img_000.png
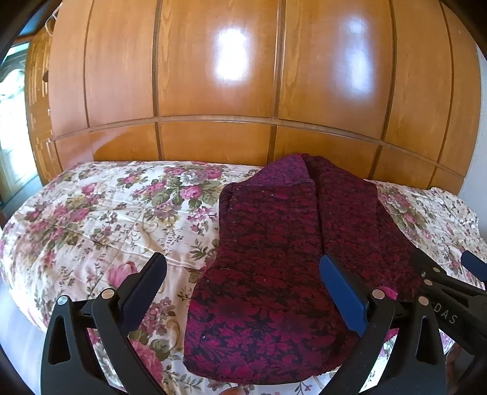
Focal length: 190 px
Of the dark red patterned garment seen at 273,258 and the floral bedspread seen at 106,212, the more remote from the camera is the floral bedspread.
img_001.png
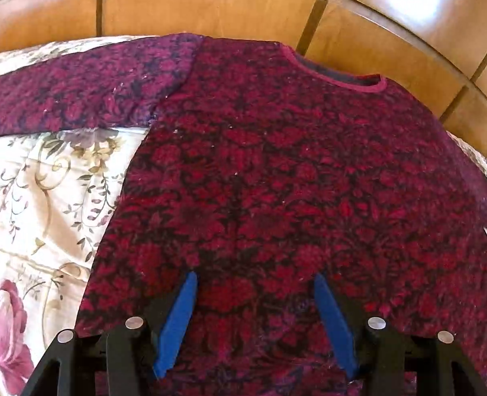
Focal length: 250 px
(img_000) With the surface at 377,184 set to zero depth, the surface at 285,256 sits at -0.33 meters.
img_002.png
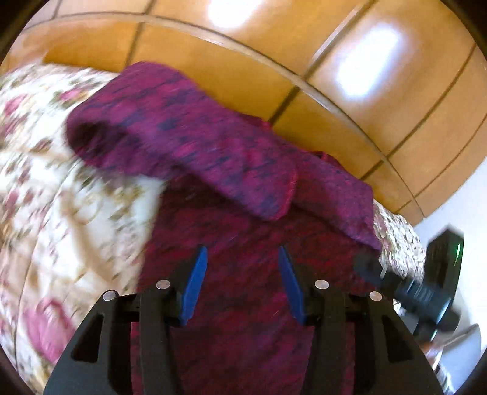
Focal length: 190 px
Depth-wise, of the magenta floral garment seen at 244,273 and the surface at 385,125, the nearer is the magenta floral garment seen at 244,273.
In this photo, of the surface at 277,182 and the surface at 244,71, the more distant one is the surface at 244,71.
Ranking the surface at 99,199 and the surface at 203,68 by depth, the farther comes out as the surface at 203,68.
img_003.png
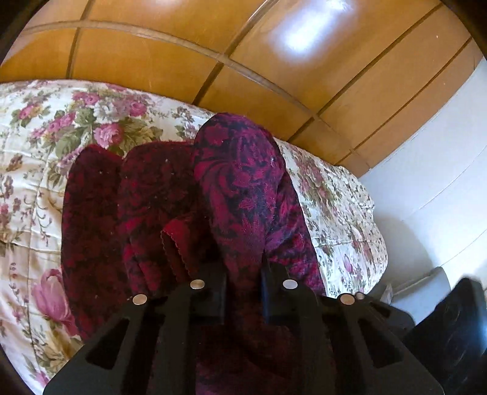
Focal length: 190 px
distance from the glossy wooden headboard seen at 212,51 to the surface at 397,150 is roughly 1.22 meters
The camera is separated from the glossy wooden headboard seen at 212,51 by 0.33 meters.
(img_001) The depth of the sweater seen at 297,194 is 0.16 meters.
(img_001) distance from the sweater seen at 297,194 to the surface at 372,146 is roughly 0.11 meters
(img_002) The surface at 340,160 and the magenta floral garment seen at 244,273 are 0.50 meters apart.
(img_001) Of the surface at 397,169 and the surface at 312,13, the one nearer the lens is the surface at 397,169.
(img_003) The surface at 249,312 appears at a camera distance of 0.09 meters.
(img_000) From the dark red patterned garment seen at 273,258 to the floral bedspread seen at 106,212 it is 0.40 meters.
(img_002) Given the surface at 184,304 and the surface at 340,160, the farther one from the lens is the surface at 340,160.
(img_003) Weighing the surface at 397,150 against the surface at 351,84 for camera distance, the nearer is the surface at 351,84.
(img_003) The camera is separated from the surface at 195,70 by 0.37 meters.
